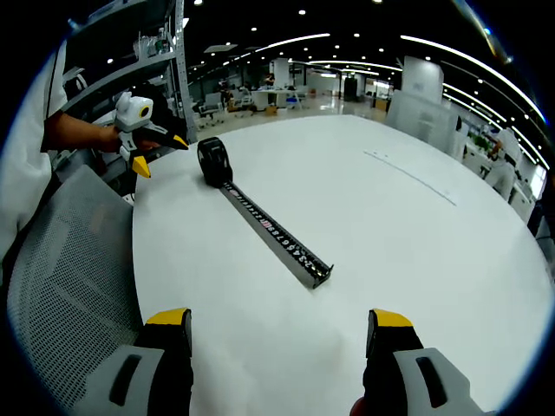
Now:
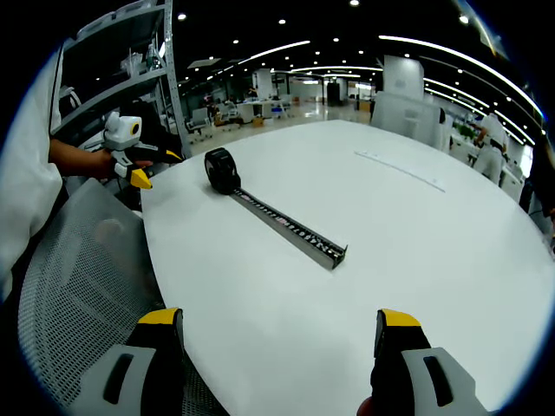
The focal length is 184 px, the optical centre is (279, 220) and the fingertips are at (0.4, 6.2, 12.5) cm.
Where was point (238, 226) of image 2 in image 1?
[220, 225]
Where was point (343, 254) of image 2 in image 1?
[328, 273]
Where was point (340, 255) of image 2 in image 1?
[323, 274]
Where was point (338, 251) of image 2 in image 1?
[322, 269]
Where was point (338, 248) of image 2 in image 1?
[323, 265]
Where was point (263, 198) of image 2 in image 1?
[251, 196]
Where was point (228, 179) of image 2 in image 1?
[219, 171]
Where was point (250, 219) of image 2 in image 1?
[235, 218]
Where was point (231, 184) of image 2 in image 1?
[221, 176]
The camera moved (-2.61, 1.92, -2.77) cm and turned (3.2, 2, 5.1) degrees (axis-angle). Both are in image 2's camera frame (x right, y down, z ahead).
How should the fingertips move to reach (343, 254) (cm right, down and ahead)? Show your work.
Same point in image 1: (328, 273)
Lens distortion: small
Corrected for the turn = (328, 273) rotated by (-3.2, -2, -5.1) degrees = (327, 279)
Disparity in y = 279 - 254 = 25 px
Pixels from centre = 279 - 220 = 59 px
Depth = (focal length * move down - pixels from centre * move ahead) / disparity = (184 * 1.92 - 59 * (-2.77)) / 25 = (353.28 - (-163.43)) / 25 = 516.71 / 25 = 20.7 cm
Right of the camera ≈ 7.6 cm
Down from the camera ≈ 4.0 cm
From the fingertips = (right, down, depth) - fingertips = (7.6, 4.0, 20.7) - (0.4, 6.2, 12.5) = (7.2, -2.2, 8.2) cm
Between the fingers? no
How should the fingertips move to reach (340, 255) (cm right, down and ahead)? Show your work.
Same point in image 1: (323, 274)
Lens distortion: small
Corrected for the turn = (323, 274) rotated by (-3.2, -2, -5.1) degrees = (322, 281)
Disparity in y = 281 - 255 = 26 px
Pixels from centre = 281 - 220 = 61 px
Depth = (focal length * move down - pixels from centre * move ahead) / disparity = (184 * 1.92 - 61 * (-2.77)) / 26 = (353.28 - (-168.97)) / 26 = 522.25 / 26 = 20.1 cm
Right of the camera ≈ 7.0 cm
Down from the camera ≈ 4.0 cm
From the fingertips = (right, down, depth) - fingertips = (7.0, 4.0, 20.1) - (0.4, 6.2, 12.5) = (6.6, -2.2, 7.6) cm
Between the fingers? no
